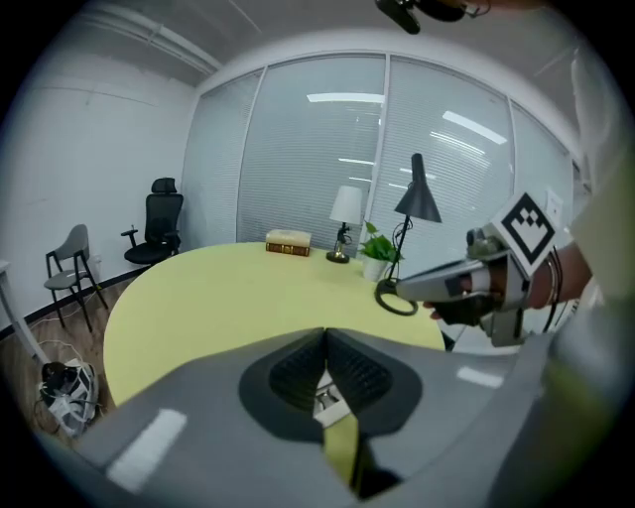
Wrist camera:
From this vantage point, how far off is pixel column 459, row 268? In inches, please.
4.6
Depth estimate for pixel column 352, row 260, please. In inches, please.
32.7
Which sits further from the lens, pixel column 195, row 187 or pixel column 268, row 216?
pixel column 195, row 187
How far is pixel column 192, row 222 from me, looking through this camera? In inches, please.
56.0
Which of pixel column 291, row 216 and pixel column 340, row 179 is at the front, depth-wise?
pixel column 340, row 179
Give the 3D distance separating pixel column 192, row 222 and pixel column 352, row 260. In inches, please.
71.6
